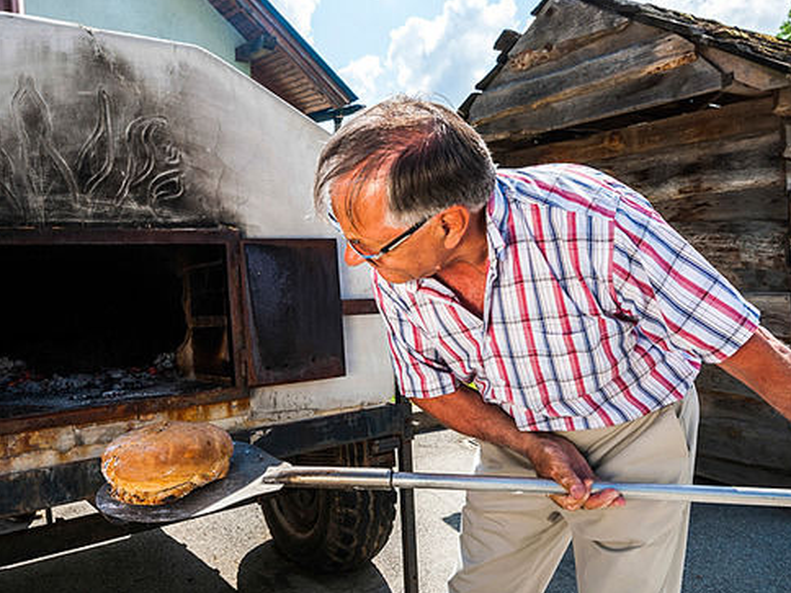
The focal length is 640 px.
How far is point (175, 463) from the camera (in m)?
1.648
